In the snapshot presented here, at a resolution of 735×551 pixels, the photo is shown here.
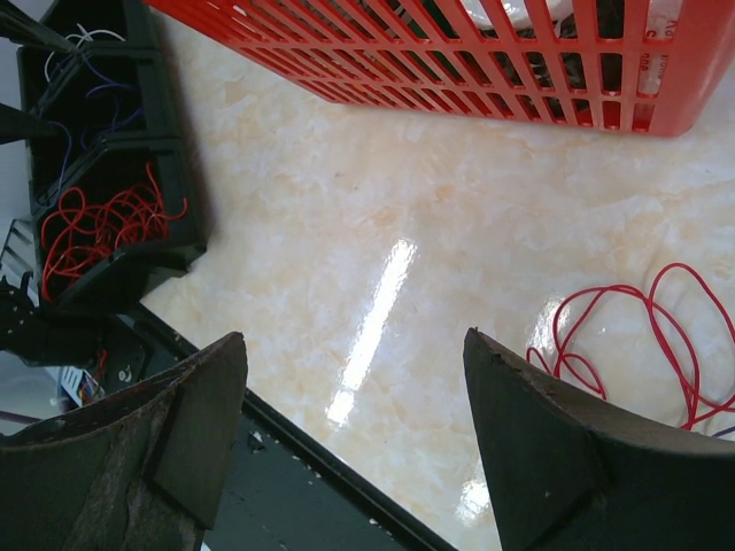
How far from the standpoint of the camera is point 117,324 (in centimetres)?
48.3

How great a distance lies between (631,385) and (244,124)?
385 millimetres

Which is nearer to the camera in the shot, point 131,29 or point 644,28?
point 644,28

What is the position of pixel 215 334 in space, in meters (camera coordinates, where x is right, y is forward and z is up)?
(-0.141, 0.416, -0.051)

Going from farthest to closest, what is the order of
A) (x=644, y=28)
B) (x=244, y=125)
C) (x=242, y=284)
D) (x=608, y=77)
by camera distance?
(x=244, y=125), (x=242, y=284), (x=608, y=77), (x=644, y=28)

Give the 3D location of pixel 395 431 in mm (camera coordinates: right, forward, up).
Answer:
(20, 312, -105)

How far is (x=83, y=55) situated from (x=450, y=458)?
510 millimetres

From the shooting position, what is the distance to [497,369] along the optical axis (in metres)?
0.113

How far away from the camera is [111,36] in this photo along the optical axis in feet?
1.622

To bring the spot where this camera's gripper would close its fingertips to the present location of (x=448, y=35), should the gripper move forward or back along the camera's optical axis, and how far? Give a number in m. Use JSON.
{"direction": "forward", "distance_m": 0.047}

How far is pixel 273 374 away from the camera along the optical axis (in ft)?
1.229

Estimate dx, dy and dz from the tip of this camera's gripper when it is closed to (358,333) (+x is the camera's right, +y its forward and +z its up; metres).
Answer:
(-0.003, 0.188, -0.020)

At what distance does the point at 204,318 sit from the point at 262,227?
10.5 cm

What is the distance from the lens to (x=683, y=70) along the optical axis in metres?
0.167

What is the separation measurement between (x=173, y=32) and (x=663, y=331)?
56.8 cm

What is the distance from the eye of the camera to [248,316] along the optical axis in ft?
1.305

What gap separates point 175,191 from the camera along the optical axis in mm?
413

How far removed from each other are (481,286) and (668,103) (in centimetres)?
14.0

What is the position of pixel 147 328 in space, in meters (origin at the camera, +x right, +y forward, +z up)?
(-0.231, 0.469, -0.052)

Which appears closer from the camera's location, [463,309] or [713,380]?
[713,380]

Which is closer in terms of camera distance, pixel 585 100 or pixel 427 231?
pixel 585 100

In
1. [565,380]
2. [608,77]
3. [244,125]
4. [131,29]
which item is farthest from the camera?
[131,29]

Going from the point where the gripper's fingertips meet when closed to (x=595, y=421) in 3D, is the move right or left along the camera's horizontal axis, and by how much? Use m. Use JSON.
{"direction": "right", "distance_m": 0.043}

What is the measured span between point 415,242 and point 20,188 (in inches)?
25.69

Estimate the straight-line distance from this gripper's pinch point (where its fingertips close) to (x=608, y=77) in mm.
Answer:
160

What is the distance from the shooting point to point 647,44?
0.156m

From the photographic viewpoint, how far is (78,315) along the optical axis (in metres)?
0.460
